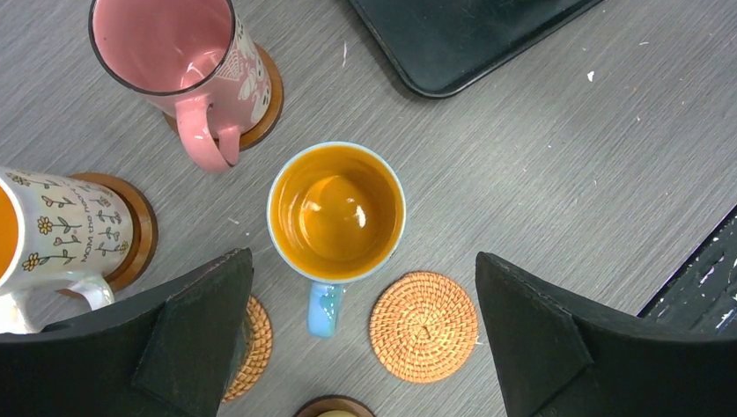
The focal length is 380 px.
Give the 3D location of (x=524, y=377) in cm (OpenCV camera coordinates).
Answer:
(4.2, 4.6, 10.2)

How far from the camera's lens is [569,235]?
0.361m

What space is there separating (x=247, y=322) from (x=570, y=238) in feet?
1.003

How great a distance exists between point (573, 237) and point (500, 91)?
0.516 ft

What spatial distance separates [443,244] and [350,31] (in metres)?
0.220

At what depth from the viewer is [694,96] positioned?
0.376 metres

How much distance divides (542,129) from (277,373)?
1.107 feet

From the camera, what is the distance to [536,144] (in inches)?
14.37

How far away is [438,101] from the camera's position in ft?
1.189

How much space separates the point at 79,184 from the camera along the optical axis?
0.942ft

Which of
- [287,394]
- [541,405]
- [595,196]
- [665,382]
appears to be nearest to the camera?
[665,382]

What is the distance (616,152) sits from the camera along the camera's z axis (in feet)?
1.208

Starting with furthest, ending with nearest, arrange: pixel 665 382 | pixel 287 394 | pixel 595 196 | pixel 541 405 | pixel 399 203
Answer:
pixel 595 196 → pixel 287 394 → pixel 399 203 → pixel 541 405 → pixel 665 382

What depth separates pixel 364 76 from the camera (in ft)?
1.183

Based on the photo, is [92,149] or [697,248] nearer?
[92,149]

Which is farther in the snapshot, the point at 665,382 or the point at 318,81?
the point at 318,81

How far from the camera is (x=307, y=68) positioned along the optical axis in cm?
35.8

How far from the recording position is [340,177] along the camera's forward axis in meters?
0.330

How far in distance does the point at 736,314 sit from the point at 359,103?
0.414m

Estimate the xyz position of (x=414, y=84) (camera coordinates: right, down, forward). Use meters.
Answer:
(0.043, -0.117, 0.357)

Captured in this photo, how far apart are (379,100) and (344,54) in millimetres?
55

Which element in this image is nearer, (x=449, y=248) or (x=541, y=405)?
(x=541, y=405)

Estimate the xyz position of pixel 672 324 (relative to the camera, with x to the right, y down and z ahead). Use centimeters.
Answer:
(29.1, 11.1, 35.9)
